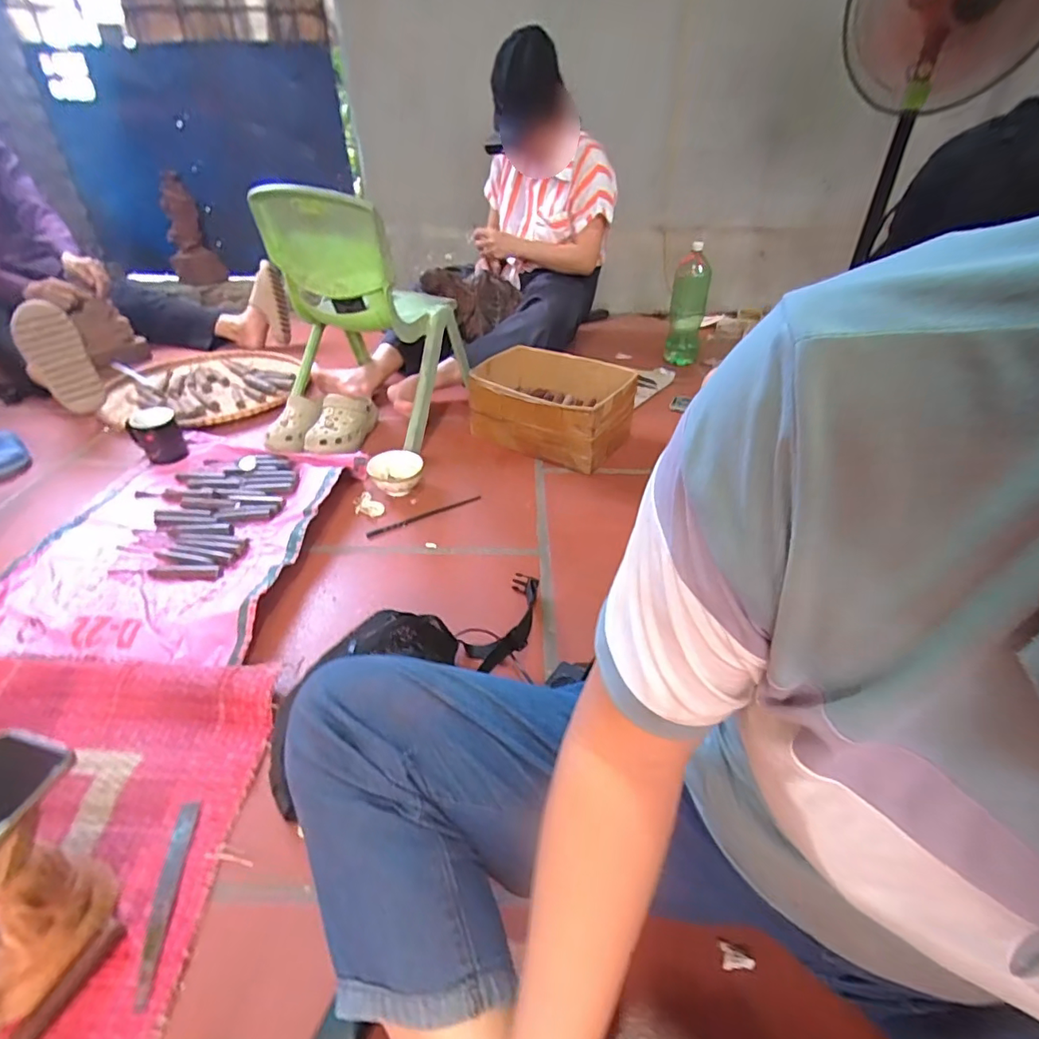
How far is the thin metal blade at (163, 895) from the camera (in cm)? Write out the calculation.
Opposite edges: (191, 803), (134, 1010)
Real size ≈ 20.8 cm
Size in pixels = √((191 − 134)² + (1010 − 803)²) = 215 px
Focal length ≈ 530 px
Depth = focal length × real size / size in pixels = 530 × 20.8 / 215 = 51.3 cm
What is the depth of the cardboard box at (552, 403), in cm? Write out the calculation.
Opposite edges: (466, 387), (630, 425)
Real size ≈ 39.1 cm
Size in pixels = √((630 − 466)² + (425 − 387)²) = 168 px
Depth = focal length × real size / size in pixels = 530 × 39.1 / 168 = 123.4 cm
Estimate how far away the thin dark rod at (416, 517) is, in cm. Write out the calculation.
Opposite edges: (366, 536), (480, 495)
Real size ≈ 23.2 cm
Size in pixels = √((480 − 366)² + (536 − 495)²) = 121 px
Depth = focal length × real size / size in pixels = 530 × 23.2 / 121 = 101.6 cm
